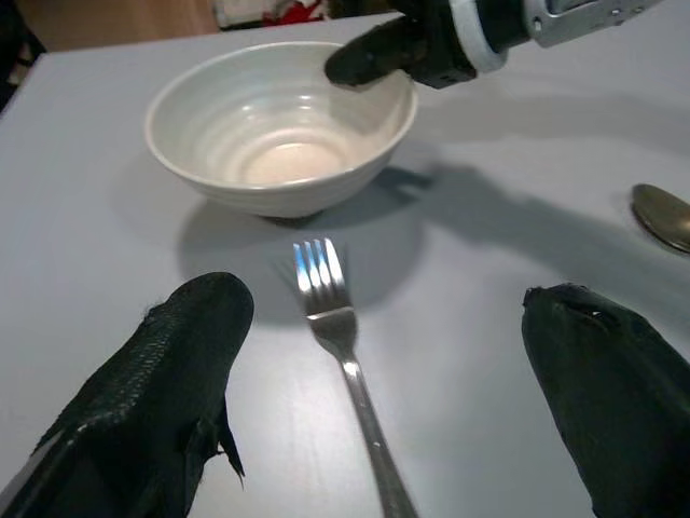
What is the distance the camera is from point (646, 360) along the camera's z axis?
66mm

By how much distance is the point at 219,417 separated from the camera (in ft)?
0.271

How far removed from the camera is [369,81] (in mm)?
266

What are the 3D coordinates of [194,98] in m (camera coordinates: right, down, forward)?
(-0.097, -0.101, 0.275)

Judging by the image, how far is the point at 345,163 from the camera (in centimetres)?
29.5

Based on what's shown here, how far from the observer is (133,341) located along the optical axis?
6.7 cm

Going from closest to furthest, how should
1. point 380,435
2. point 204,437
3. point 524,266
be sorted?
point 204,437, point 380,435, point 524,266

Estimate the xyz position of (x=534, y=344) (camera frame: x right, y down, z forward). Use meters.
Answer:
(0.040, 0.019, 0.094)

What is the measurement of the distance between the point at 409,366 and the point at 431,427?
3.0 cm

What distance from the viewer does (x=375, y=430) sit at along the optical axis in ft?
0.605

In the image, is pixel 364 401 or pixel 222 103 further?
pixel 222 103

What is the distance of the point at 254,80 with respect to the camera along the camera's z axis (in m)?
0.296

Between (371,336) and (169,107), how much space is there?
179 mm

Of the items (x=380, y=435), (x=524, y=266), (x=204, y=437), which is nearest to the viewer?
(x=204, y=437)

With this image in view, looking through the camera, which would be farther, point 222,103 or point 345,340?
point 222,103

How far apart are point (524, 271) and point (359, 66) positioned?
5.95 inches

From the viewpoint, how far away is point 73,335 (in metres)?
0.225

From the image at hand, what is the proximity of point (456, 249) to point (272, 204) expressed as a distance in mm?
108

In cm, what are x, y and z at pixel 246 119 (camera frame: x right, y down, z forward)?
(-7.0, -9.6, 30.2)

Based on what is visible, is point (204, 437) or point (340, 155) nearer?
point (204, 437)

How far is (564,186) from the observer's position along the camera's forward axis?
287 mm

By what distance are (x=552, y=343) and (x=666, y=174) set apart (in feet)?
0.901

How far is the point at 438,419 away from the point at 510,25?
7.16 inches
